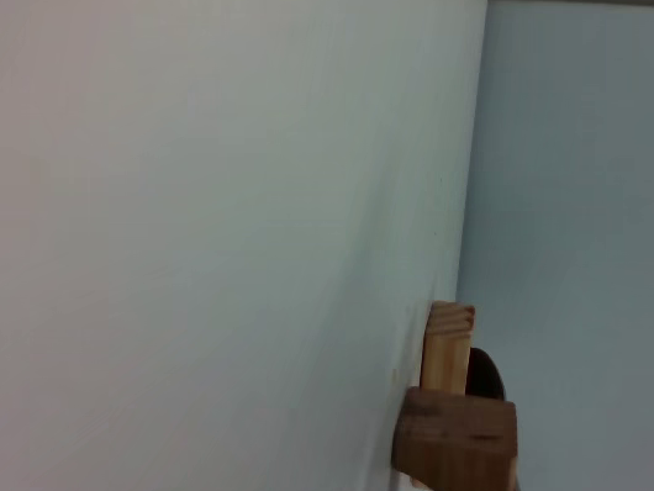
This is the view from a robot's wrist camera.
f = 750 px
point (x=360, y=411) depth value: 139 mm
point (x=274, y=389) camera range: 80 mm
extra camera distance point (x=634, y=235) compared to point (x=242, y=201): 386 mm
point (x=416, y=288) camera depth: 213 mm
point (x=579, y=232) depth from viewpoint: 457 mm
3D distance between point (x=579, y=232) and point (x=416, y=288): 277 mm
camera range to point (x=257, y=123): 64 mm
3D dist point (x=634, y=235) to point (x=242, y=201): 430 mm
